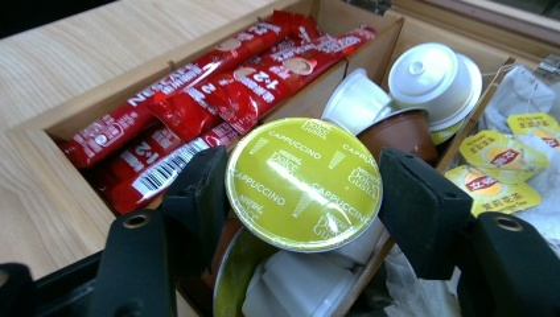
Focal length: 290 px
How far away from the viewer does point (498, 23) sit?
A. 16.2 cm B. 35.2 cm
A

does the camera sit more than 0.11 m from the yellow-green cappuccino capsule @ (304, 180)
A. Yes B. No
B

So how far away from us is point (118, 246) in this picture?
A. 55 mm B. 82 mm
A

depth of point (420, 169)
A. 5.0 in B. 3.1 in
B

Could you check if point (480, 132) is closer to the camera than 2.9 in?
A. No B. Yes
A

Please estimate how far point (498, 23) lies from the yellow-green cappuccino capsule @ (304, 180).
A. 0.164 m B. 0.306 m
A

